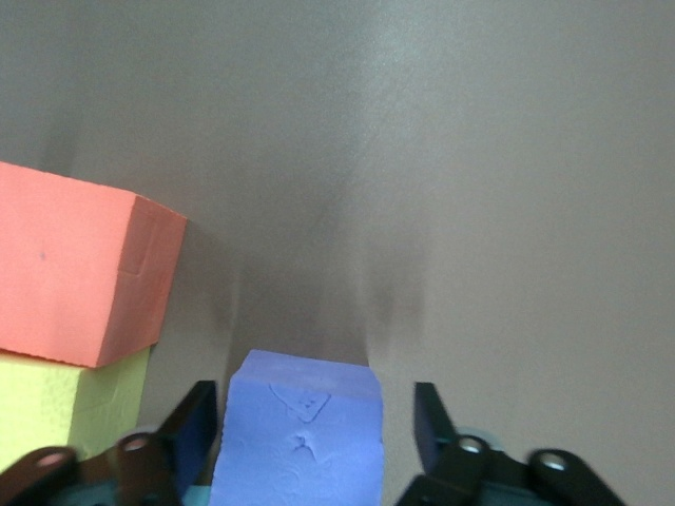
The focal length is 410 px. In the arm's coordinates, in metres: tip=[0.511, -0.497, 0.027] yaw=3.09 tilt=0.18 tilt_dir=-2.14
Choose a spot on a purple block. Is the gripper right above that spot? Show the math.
Purple block: at (301, 432)
Where the gripper would land: (315, 412)
Gap right in the image: about -0.006 m
Gap up in the image: about 0.000 m
Image right, in the arm's axes = (cos(yaw), sin(yaw)) = (cos(3.09), sin(3.09)) = (-0.999, 0.052)
Image up, in the arm's axes = (-sin(yaw), cos(yaw)) = (-0.052, -0.999)
Move = gap right * image right + gap up * image up = -0.006 * (-0.999, 0.052) + 0.000 * (-0.052, -0.999) = (0.006, 0.000) m
Target = tip + move = (0.511, -0.497) + (0.006, 0.000) = (0.517, -0.497) m
Length of the move = sqrt(0.006^2 + 0.000^2) = 0.006 m
Lined up (within 0.02 m)? 0.006 < 0.02, so yes
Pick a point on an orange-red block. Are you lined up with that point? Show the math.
Orange-red block: at (74, 265)
Where the gripper would land: (315, 412)
Gap right in the image: about -0.080 m
Gap up in the image: about 0.059 m
Image right, in the arm's axes = (cos(yaw), sin(yaw)) = (cos(3.09), sin(3.09)) = (-0.999, 0.052)
Image up, in the arm's axes = (-sin(yaw), cos(yaw)) = (-0.052, -0.999)
Move = gap right * image right + gap up * image up = -0.080 * (-0.999, 0.052) + 0.059 * (-0.052, -0.999) = (0.077, -0.063) m
Target = tip + move = (0.511, -0.497) + (0.077, -0.063) = (0.588, -0.560) m
Length of the move = sqrt(0.077^2 + (-0.063)^2) = 0.099 m
Lined up (within 0.02 m)? 0.099 >= 0.02, so no
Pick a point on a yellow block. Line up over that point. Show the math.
Yellow block: at (63, 405)
Where the gripper would land: (315, 412)
Gap right in the image: about -0.083 m
Gap up in the image: about 0.013 m
Image right, in the arm's axes = (cos(yaw), sin(yaw)) = (cos(3.09), sin(3.09)) = (-0.999, 0.052)
Image up, in the arm's axes = (-sin(yaw), cos(yaw)) = (-0.052, -0.999)
Move = gap right * image right + gap up * image up = -0.083 * (-0.999, 0.052) + 0.013 * (-0.052, -0.999) = (0.082, -0.017) m
Target = tip + move = (0.511, -0.497) + (0.082, -0.017) = (0.593, -0.514) m
Length of the move = sqrt(0.082^2 + (-0.017)^2) = 0.084 m
Lined up before moving (within 0.02 m)? 0.084 >= 0.02, so no
